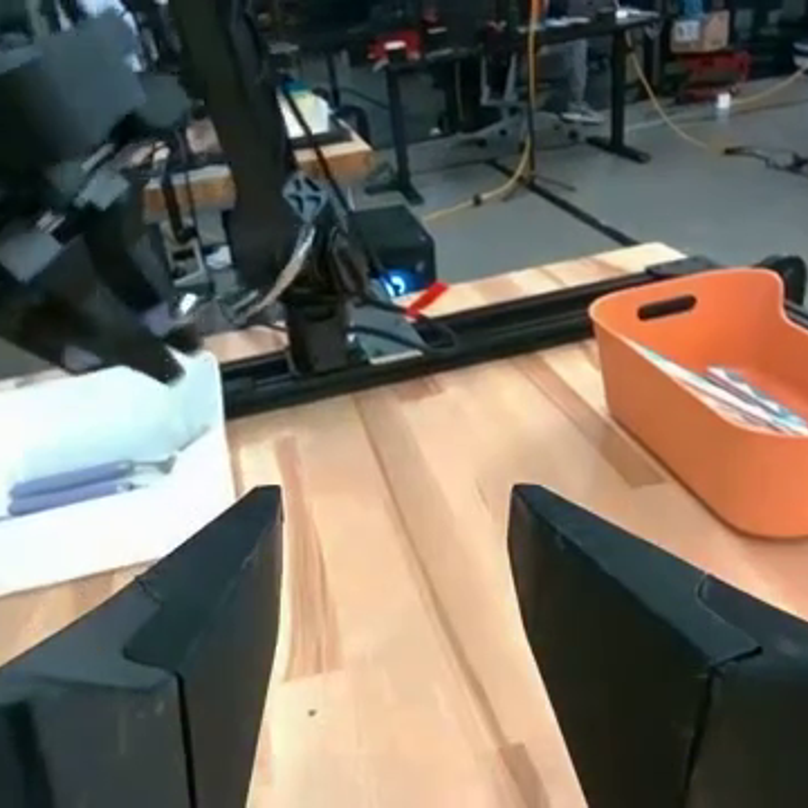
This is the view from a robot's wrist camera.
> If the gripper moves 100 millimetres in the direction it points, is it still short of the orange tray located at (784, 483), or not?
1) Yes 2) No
1)
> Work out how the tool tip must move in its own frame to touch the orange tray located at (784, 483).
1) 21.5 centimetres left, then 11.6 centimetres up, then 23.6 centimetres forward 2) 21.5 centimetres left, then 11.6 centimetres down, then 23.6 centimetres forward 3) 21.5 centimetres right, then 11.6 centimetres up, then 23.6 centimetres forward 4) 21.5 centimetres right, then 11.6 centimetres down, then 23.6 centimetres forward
4)
